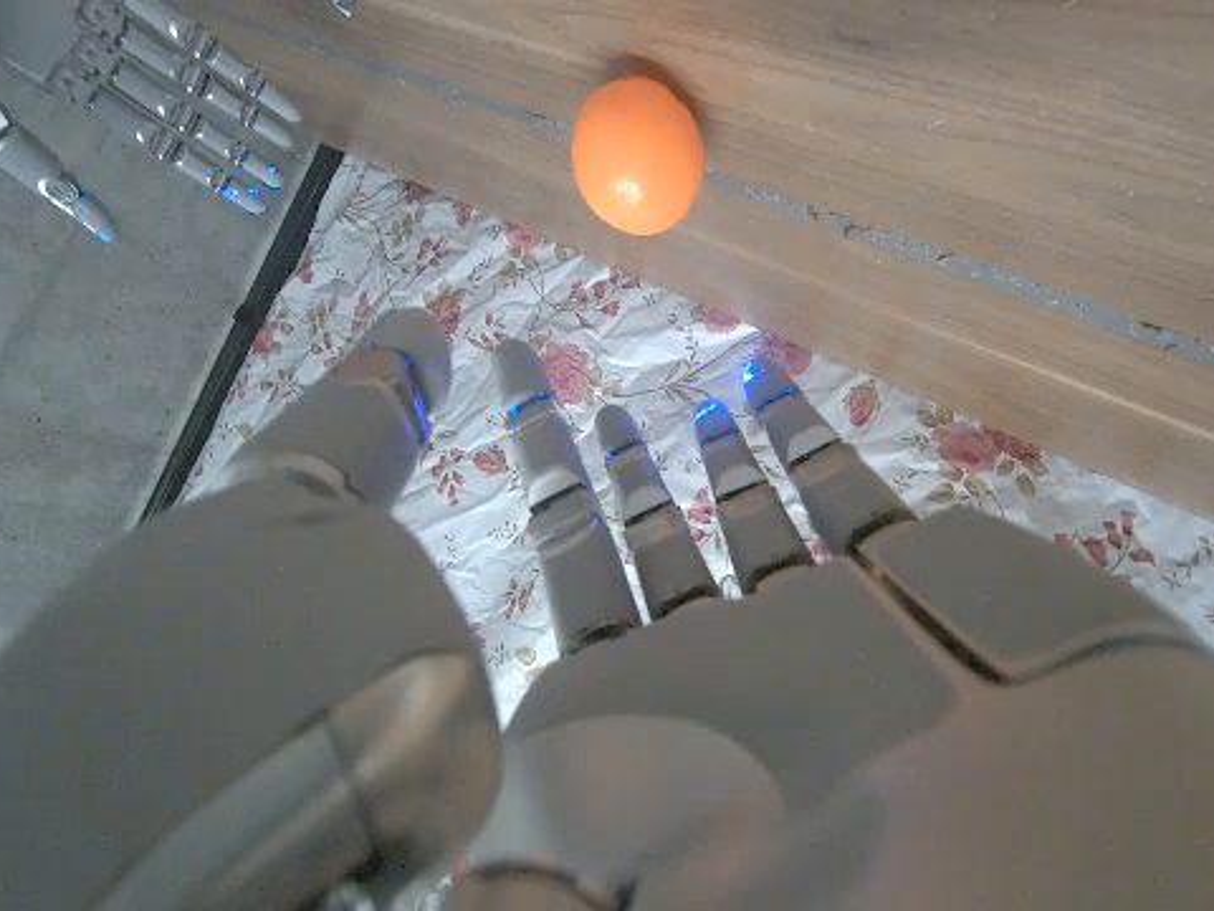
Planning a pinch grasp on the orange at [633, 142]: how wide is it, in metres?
0.072 m

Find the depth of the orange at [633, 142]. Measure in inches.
11.7 in

